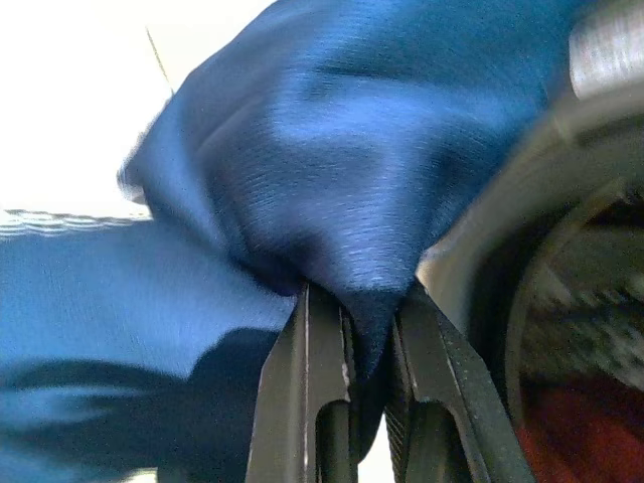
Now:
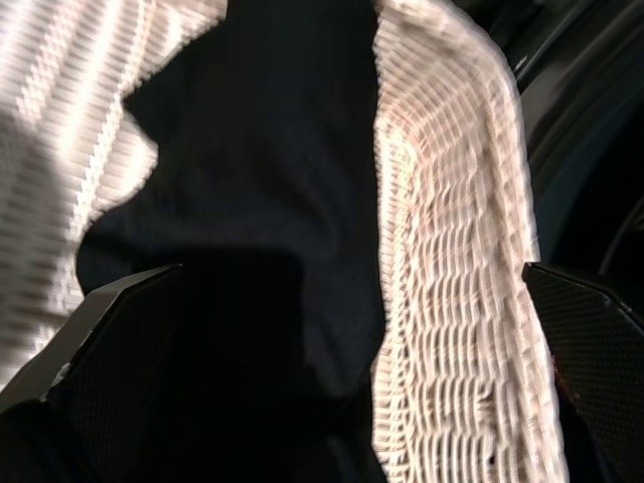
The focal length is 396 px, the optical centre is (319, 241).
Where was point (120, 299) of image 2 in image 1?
on the gripper
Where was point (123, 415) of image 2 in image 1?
on the gripper
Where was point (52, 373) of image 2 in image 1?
on the gripper
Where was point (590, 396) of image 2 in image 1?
on the gripper
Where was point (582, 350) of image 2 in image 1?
on the gripper
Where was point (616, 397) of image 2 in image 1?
on the gripper
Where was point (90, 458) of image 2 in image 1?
on the gripper
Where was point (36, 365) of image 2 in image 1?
on the gripper
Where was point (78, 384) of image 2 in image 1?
on the gripper
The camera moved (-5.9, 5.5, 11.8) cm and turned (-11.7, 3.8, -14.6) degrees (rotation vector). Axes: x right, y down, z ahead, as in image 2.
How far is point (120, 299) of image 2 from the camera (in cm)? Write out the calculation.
In image 1: it moves with the camera, so can't triangulate
Depth ≈ 7.9 cm
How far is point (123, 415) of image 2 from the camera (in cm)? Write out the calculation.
In image 1: it moves with the camera, so can't triangulate
Depth ≈ 7.5 cm
